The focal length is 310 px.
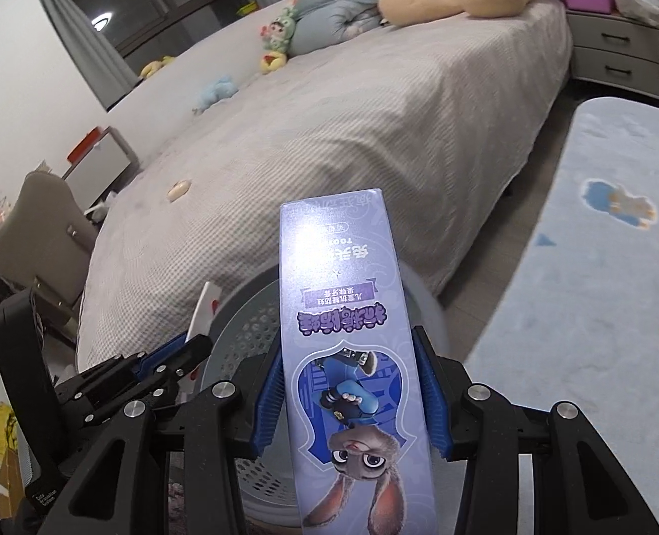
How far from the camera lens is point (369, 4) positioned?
3.379ft

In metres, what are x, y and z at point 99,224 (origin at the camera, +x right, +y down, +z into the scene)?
(-1.008, -0.172, 1.064)

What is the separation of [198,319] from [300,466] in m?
0.168

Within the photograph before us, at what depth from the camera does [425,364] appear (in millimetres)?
93

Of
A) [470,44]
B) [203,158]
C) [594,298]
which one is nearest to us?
[594,298]

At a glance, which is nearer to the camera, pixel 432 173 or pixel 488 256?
pixel 432 173

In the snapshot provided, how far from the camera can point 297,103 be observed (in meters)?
0.564

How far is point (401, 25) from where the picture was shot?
2.810 feet

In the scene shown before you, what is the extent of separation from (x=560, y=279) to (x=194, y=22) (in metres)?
3.038

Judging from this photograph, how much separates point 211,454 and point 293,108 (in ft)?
1.986

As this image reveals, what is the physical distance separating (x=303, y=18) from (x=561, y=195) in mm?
1575

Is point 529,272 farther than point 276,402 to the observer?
Yes

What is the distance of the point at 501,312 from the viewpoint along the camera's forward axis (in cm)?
20.4

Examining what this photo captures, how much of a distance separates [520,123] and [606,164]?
51.4 centimetres

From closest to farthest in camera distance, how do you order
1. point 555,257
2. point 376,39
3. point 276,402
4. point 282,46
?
point 276,402, point 555,257, point 376,39, point 282,46

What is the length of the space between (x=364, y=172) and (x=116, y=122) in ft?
5.212

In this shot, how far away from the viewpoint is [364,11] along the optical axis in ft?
3.499

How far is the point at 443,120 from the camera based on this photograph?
0.467 m

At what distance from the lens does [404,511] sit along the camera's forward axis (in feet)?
0.227

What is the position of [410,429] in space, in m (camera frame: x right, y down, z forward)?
(0.024, 0.050, 0.084)

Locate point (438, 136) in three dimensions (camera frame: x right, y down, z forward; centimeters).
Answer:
(18.6, -22.6, 47.4)

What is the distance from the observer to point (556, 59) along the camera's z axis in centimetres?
65.2

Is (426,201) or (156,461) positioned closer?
(156,461)
